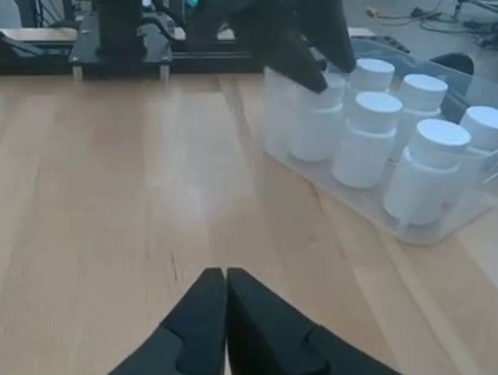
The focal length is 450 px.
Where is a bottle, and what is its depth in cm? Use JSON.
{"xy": [370, 119], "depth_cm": 34.6}
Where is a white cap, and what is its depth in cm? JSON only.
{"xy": [423, 90], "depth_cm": 37.0}
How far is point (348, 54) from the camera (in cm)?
38.4
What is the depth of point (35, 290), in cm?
29.4
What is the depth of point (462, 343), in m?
0.267
